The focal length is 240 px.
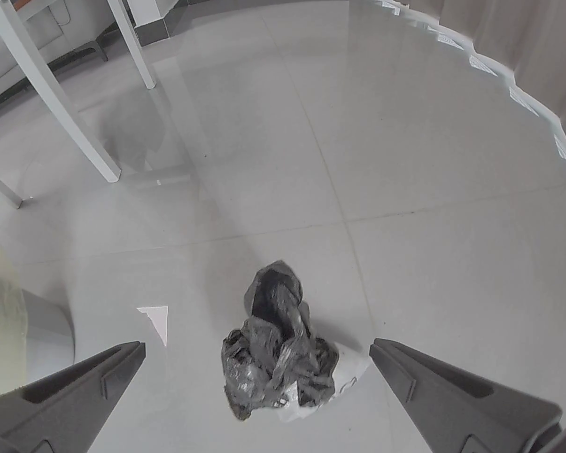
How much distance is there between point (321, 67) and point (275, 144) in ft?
1.093

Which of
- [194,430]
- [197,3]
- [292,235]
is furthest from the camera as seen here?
[197,3]

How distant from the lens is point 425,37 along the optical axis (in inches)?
28.89

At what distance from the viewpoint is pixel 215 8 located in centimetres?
108.8

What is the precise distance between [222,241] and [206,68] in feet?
1.919

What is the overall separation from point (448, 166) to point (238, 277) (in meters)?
0.407

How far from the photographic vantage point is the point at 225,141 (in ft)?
1.455

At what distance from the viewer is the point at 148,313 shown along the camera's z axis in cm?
28.6

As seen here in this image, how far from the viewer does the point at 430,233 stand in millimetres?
329

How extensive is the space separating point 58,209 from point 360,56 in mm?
877

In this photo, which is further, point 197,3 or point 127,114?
point 197,3

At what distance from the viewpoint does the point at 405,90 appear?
0.517 meters

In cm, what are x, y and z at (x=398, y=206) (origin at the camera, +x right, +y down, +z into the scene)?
(17.5, -3.0, 35.4)

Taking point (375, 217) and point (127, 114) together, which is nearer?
point (375, 217)

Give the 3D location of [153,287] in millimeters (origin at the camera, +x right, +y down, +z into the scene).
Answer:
(-178, 86, 305)

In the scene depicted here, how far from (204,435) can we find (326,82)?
69.1cm

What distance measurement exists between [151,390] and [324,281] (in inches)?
10.14

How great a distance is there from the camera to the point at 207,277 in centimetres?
31.0

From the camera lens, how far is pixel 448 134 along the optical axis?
1.429 ft

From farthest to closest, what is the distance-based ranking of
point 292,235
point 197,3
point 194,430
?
point 197,3, point 292,235, point 194,430

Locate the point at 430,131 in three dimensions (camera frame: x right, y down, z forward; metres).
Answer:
(0.303, -0.188, 0.440)

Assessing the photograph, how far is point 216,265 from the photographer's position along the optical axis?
0.319 meters

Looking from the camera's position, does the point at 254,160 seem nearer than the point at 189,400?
No
